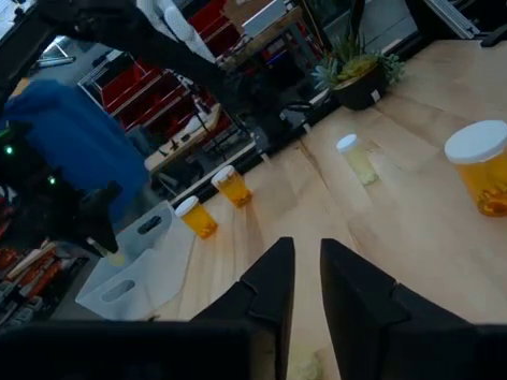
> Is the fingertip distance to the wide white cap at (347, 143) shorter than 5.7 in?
nope
